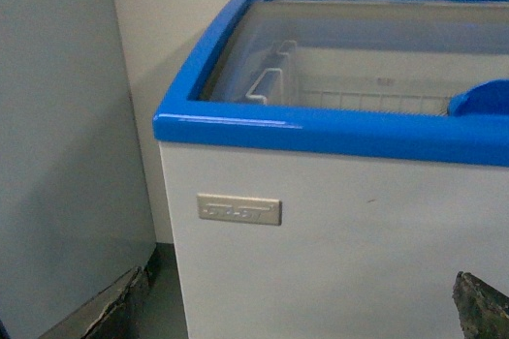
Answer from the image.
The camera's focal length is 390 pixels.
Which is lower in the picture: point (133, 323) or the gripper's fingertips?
Point (133, 323) is lower in the picture.

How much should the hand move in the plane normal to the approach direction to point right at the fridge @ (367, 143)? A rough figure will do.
Shift 6 centimetres right and 3 centimetres down.

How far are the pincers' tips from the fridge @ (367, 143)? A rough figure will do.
It's 18 centimetres.

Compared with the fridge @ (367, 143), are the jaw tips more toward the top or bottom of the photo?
The jaw tips are nearer the bottom of the photo than the fridge @ (367, 143).

